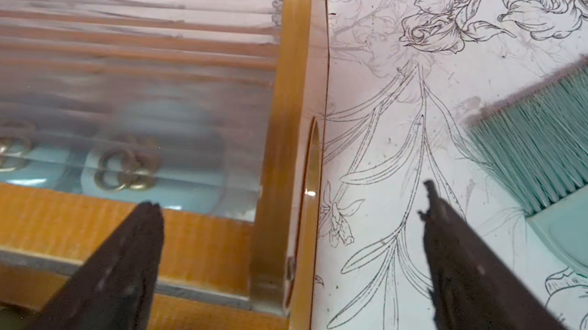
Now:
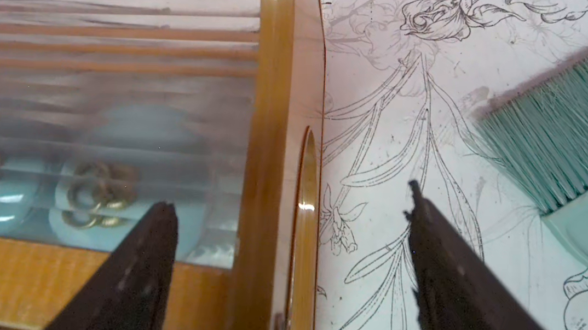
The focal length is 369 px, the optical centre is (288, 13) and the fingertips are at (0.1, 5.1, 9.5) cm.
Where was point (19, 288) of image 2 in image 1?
[69, 230]
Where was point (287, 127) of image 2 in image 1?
[301, 111]
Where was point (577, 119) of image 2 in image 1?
[561, 129]
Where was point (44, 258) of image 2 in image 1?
[91, 206]
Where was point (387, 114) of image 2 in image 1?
[385, 118]
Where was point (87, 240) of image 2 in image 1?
[121, 197]
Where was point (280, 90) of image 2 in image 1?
[297, 76]
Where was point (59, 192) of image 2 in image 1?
[90, 160]
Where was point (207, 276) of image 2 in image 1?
[231, 225]
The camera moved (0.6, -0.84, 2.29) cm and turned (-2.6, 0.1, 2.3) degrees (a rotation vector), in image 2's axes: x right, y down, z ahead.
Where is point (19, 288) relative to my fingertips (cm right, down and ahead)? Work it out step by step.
Same point in image 1: (69, 230)
Lens distortion: small
Without the rotation = (69, 230) rotated by (2.6, -0.1, -2.3) degrees = (82, 217)
Shift in y = 217 - 288 = -71 px
Pixels from centre = 217 - 13 = 204 px
Depth = (focal length · move down - pixels from centre · move ahead) / shift = (369 · (-0.84) - 204 · 2.29) / (-71) = (-309.96 - 467.16) / (-71) = -777.12 / (-71) = 10.9 cm
Right of the camera ≈ -8.0 cm
Down from the camera ≈ 7.6 cm
Offset = (right, down, depth) - fingertips = (-8.0, 7.6, 10.9) - (0.1, 5.1, 9.5) = (-8.1, 2.5, 1.4) cm
Is that point where the fingertips would close? no
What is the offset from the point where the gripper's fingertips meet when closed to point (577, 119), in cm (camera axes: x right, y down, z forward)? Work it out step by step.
Same point in image 1: (561, 129)
Lens distortion: small, but non-square pixels can throw off triangulation
Estimated depth ≈ 24.5 cm
Right of the camera ≈ 19.2 cm
Down from the camera ≈ 6.6 cm
Offset = (right, down, depth) - fingertips = (19.2, 6.6, 24.5) - (0.1, 5.1, 9.5) = (19.1, 1.5, 15.0) cm
Is that point where the fingertips would close? no
